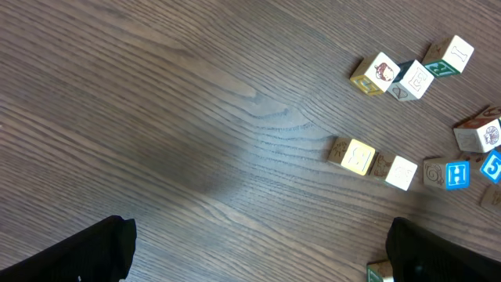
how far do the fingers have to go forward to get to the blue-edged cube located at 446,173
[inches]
Approximately 6.6 inches
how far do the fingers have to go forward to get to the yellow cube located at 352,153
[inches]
Approximately 6.2 inches
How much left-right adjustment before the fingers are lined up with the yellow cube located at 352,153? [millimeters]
Right by 104 millimeters
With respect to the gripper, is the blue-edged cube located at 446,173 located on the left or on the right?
Right
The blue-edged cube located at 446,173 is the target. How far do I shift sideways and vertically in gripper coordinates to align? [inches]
Right by 8.6 inches / down by 3.3 inches
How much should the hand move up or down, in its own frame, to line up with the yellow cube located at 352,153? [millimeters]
Down by 53 millimeters
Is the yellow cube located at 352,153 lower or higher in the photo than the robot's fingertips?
Higher
